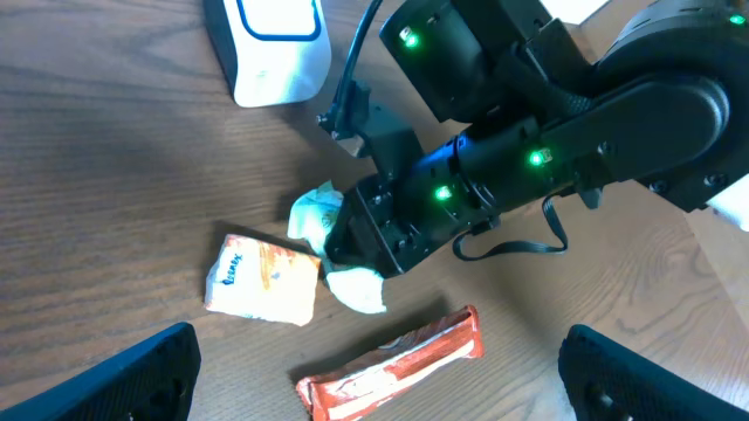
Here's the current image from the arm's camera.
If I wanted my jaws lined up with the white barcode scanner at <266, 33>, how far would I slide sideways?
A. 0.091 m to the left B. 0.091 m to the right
A
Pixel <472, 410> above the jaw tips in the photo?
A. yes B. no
B
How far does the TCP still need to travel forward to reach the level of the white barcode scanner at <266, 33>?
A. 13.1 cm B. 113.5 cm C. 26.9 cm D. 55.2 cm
C
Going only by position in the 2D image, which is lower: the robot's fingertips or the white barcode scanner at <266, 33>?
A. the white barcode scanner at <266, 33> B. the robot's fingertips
B
